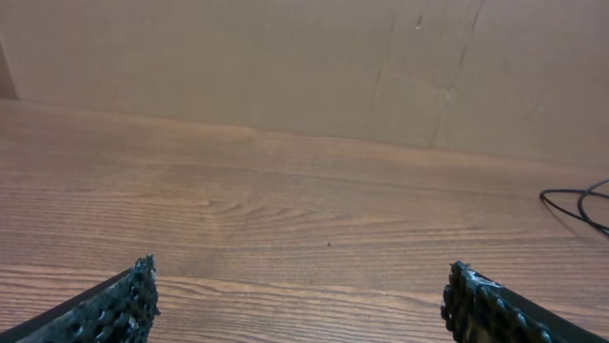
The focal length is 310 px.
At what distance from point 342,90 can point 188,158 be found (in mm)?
304

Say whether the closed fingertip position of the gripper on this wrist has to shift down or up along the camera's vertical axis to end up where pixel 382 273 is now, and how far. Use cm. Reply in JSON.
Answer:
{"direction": "down", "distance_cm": 7.4}

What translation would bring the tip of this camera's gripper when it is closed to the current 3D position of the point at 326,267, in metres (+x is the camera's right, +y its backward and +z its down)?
(0.023, -0.230, 0.066)

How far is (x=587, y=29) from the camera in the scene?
549 millimetres

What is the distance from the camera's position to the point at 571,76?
0.589m

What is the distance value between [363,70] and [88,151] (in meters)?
0.473

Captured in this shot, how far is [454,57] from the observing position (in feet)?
1.859

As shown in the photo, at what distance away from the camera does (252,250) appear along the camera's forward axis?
0.333 meters

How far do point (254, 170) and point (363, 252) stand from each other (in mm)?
213

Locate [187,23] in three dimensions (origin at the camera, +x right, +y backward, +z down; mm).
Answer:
(-201, -525, -254)

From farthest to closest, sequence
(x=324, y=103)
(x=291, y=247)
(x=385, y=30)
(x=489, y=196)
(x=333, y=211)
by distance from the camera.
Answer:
1. (x=324, y=103)
2. (x=385, y=30)
3. (x=489, y=196)
4. (x=333, y=211)
5. (x=291, y=247)

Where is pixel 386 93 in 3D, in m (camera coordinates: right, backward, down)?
(0.157, -0.595, -0.151)

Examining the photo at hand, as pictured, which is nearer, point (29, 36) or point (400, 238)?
point (400, 238)

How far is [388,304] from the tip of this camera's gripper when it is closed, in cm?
23.5

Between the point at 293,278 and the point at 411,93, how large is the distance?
0.443 metres

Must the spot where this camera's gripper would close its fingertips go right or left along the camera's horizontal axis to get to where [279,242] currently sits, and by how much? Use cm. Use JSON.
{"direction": "left", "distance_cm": 2.8}

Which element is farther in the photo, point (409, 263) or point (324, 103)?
point (324, 103)

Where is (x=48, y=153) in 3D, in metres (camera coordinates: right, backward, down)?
(-0.369, -0.438, -0.026)

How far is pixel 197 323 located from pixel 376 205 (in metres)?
0.277

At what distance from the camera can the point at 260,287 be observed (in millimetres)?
292

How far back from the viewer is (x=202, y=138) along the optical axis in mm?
544

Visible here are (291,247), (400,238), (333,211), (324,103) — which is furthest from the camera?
(324,103)

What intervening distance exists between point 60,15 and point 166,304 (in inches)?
21.19

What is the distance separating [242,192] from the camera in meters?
0.421

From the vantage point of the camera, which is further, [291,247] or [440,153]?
[440,153]

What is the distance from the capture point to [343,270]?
0.326 meters

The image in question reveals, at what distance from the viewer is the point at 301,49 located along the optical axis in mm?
551
